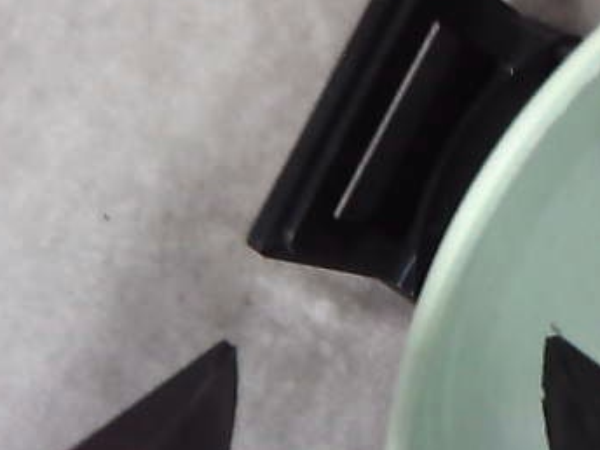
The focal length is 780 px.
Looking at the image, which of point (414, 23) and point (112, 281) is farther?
point (112, 281)

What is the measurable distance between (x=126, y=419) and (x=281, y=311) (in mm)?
252

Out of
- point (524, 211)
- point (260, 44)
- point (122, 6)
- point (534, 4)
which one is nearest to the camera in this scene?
point (524, 211)

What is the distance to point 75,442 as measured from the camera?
1.371 feet

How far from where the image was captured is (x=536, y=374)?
15.4 cm

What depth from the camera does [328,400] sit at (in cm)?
33.1

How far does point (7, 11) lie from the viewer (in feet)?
1.67

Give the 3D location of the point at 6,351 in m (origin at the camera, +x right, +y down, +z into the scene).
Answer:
(-0.160, 0.069, 0.461)

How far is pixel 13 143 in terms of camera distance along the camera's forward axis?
0.49 metres

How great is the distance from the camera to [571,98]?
4.37 inches

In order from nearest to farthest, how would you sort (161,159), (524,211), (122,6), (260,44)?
(524,211) < (260,44) < (161,159) < (122,6)

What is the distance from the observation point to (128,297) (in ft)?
1.35

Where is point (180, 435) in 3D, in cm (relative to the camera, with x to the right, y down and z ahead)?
(-1.4, 2.6, 10.0)

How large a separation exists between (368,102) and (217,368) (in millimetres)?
155

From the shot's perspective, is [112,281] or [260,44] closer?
[260,44]

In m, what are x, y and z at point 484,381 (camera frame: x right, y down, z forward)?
(0.034, 0.029, 0.144)

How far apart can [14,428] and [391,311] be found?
0.785ft

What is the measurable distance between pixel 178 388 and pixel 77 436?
1.096 ft

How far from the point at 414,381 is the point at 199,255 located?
0.27 m

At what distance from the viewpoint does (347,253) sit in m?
0.28

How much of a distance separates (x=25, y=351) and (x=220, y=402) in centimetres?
36.5

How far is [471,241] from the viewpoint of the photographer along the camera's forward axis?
11.4 centimetres

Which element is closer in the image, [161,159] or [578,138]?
[578,138]
